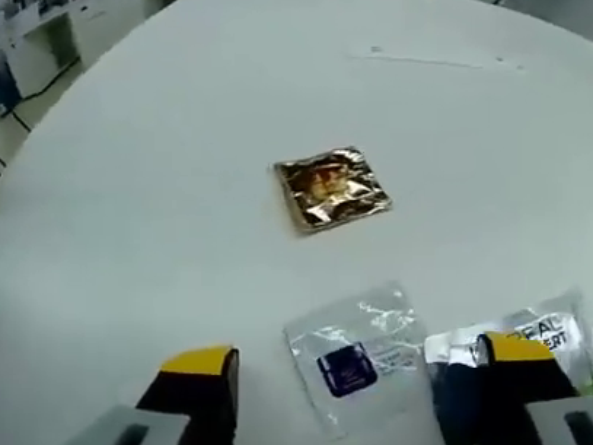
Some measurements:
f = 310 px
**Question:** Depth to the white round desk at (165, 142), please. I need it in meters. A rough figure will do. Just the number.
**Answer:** 0.25

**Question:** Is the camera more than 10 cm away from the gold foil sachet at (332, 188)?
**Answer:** Yes

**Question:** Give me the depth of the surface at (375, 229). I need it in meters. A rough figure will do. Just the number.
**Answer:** 0.18

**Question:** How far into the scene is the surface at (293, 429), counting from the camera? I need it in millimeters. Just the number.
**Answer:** 117

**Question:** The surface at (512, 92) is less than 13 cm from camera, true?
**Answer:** No

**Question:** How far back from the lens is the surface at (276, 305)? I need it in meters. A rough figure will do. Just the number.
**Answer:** 0.16

